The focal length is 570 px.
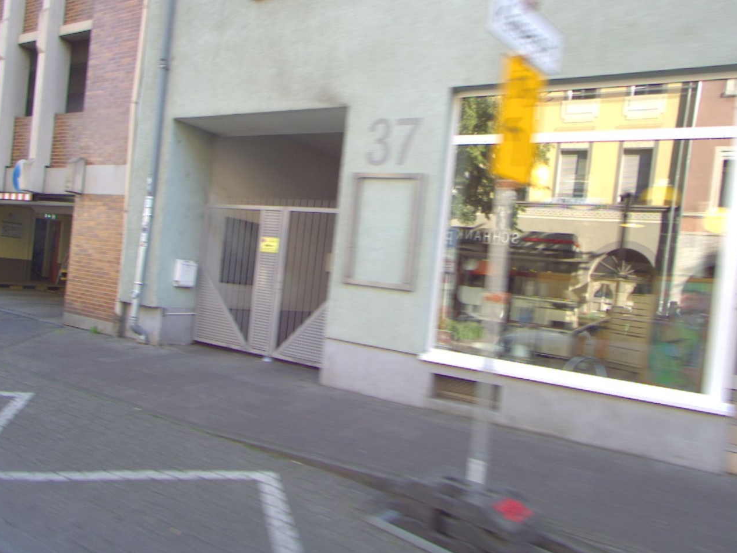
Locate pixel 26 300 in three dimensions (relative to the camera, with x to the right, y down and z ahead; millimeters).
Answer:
(-7602, 520, 12514)

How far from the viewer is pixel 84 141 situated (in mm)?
9455

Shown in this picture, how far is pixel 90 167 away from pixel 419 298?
634 centimetres

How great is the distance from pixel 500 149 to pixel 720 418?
11.1 ft

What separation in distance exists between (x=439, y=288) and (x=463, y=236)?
2.08 meters

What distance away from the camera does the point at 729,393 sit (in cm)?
491

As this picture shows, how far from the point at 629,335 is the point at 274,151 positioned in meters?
6.56

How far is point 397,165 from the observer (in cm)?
639

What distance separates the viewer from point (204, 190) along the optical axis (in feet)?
29.0

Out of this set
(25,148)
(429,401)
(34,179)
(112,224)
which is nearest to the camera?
(429,401)

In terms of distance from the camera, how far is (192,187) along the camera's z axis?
8667mm

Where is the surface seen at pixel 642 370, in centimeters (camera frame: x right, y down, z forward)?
(316, 105, 671)

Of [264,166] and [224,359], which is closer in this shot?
[224,359]

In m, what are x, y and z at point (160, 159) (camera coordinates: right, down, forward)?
(-3.01, -1.62, 8.27)

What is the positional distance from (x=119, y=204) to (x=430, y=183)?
5332 mm

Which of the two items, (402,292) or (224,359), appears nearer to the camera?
(402,292)

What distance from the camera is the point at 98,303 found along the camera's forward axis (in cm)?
907

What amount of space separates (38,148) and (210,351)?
5.02 meters

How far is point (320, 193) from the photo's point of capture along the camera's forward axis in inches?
459

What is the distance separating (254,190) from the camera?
9.97 metres

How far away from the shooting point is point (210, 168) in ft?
29.2

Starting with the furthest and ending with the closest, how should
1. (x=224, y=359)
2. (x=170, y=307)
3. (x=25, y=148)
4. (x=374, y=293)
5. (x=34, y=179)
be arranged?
(x=25, y=148)
(x=34, y=179)
(x=170, y=307)
(x=224, y=359)
(x=374, y=293)

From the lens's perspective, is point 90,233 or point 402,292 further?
point 90,233
